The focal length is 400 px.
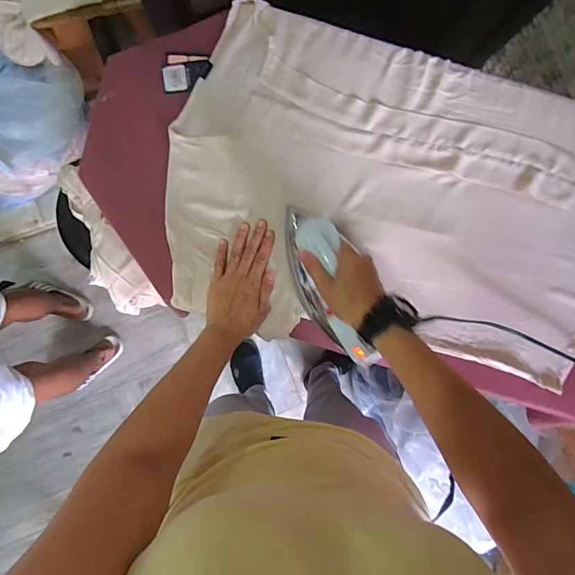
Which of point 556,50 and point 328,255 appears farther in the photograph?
point 556,50

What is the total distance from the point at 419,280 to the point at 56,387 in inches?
32.20

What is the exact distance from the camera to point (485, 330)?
1.968ft

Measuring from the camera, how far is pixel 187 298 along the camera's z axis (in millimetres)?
596

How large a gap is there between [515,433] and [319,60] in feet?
1.767

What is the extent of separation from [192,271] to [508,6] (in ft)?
2.722

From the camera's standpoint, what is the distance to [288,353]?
4.583 ft

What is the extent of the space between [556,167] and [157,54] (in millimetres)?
614

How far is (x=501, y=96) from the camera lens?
582 millimetres

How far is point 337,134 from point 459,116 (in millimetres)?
184

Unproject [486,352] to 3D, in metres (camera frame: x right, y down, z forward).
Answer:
(0.303, 0.098, 0.605)

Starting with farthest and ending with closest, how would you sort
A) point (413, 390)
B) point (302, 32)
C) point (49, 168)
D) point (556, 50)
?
point (49, 168)
point (556, 50)
point (302, 32)
point (413, 390)

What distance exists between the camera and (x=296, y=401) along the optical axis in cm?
138.2

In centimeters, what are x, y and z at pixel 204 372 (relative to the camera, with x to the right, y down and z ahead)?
(-10.5, 10.7, 50.1)

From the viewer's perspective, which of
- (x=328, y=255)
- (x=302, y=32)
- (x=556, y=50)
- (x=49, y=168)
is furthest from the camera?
(x=49, y=168)

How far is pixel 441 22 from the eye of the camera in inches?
29.26

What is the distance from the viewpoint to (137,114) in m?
0.576

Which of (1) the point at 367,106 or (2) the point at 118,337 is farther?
(2) the point at 118,337

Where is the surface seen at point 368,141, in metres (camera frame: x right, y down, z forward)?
(0.120, -0.217, 0.580)

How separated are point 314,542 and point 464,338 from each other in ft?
1.444

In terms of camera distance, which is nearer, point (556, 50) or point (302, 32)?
point (302, 32)

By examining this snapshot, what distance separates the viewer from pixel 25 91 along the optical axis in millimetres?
1009

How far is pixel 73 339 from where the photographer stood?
1.403 meters
